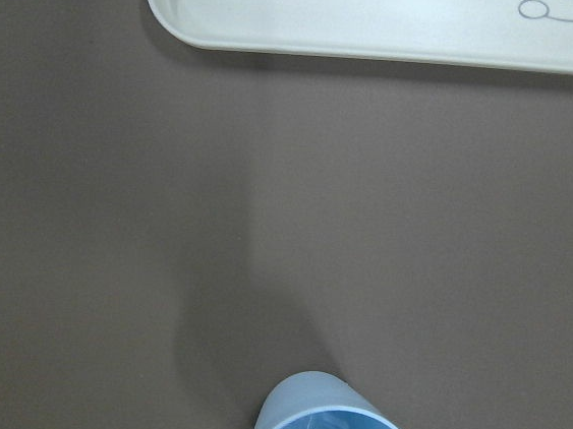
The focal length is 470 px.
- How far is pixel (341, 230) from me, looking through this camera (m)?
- Roughly 0.270 m.
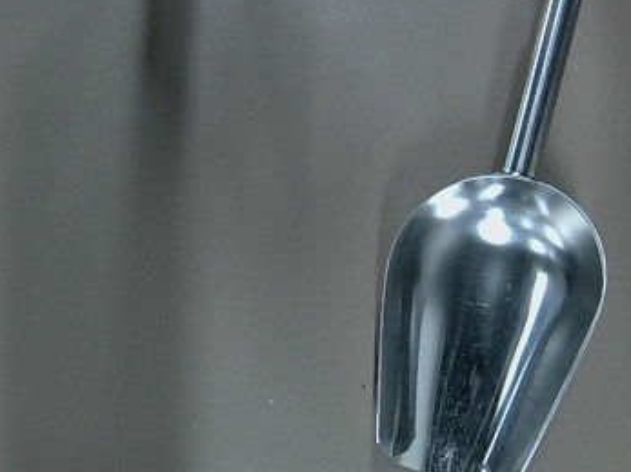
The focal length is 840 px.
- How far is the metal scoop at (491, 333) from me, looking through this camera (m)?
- Roughly 0.387 m.
